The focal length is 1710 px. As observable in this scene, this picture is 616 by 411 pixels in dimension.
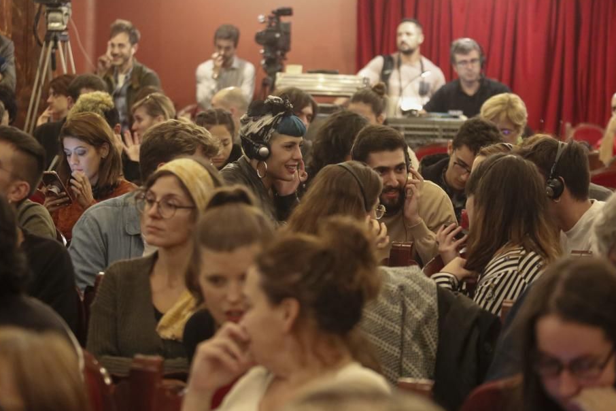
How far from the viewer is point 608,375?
2.50 metres

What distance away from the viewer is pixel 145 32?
17.5 meters

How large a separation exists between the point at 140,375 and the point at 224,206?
63 cm

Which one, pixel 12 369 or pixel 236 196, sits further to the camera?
pixel 236 196

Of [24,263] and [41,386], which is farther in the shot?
[24,263]

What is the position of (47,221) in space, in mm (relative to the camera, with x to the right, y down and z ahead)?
(-775, 47, 5100)

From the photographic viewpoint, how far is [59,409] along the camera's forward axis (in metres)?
2.28

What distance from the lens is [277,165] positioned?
6.24 metres

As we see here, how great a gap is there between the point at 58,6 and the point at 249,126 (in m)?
5.20

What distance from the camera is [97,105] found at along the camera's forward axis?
8.20 metres

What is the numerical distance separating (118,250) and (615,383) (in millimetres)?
3235

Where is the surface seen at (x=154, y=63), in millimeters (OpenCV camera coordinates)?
(-1575, -1456, 17626)

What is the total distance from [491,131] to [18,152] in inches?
101

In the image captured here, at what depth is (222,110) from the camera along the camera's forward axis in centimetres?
822

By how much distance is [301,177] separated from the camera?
6407mm

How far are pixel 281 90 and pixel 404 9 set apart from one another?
7.87 meters

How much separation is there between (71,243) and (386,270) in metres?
1.98

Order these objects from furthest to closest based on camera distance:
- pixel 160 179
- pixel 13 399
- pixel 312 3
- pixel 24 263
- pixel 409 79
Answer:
pixel 312 3 > pixel 409 79 > pixel 160 179 > pixel 24 263 > pixel 13 399

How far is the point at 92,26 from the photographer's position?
17.1 m

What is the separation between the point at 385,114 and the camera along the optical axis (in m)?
10.5

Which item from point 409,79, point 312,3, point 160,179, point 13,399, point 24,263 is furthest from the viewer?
point 312,3

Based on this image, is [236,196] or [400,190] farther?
[400,190]

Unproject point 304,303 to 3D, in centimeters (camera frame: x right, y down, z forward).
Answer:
(-1, 15, 266)
